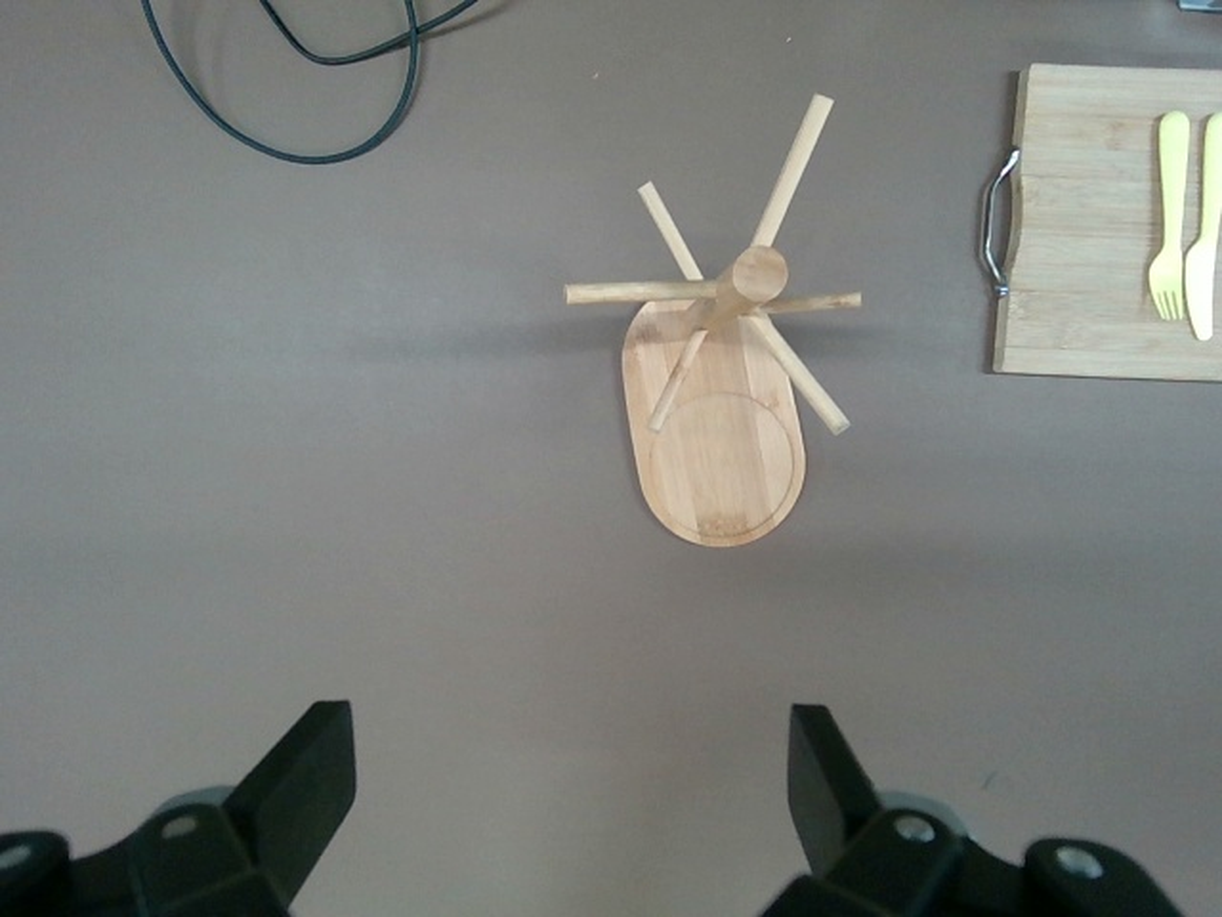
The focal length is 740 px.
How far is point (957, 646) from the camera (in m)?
0.638
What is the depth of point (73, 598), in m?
0.631
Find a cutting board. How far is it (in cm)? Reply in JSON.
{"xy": [1075, 316], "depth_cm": 59.2}
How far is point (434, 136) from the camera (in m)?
0.592
